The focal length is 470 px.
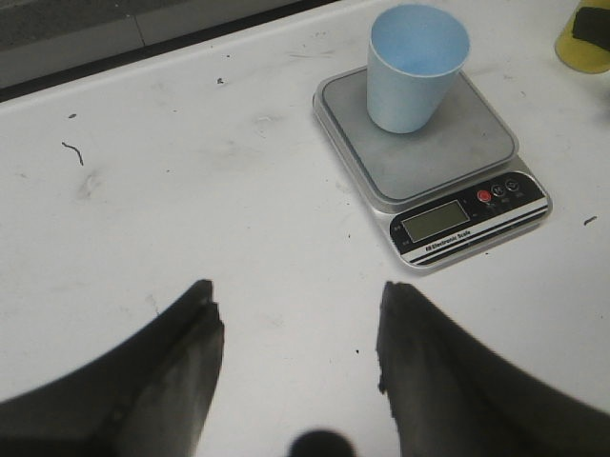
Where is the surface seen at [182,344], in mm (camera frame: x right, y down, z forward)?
(-24, 26, 90)

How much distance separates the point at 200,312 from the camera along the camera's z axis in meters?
0.103

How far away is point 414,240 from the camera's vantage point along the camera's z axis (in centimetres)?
37.8

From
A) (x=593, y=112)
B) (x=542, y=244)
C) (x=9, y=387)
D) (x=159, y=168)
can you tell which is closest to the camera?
(x=9, y=387)

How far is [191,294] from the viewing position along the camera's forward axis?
0.108m

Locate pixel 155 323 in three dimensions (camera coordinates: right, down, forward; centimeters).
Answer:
(-3.0, 2.3, 9.5)

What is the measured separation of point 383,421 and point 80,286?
255mm

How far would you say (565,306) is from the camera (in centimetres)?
37.6

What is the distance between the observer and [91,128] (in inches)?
17.78

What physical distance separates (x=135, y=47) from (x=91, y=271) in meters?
0.246

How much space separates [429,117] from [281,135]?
0.139 meters

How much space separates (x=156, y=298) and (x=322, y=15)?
1.179 ft

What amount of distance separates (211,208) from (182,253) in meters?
0.047

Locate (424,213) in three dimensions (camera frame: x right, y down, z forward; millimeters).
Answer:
(99, 5, 389)

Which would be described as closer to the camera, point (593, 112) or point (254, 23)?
point (593, 112)

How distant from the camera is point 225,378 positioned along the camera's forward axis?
344mm

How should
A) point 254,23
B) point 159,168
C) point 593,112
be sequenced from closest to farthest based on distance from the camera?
point 159,168, point 593,112, point 254,23

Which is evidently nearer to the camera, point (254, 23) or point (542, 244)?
point (542, 244)

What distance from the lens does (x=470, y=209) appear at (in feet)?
1.286

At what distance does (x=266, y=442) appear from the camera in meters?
0.326

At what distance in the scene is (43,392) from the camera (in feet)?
0.231

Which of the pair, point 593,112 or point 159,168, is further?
point 593,112

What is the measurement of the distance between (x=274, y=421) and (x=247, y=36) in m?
0.388
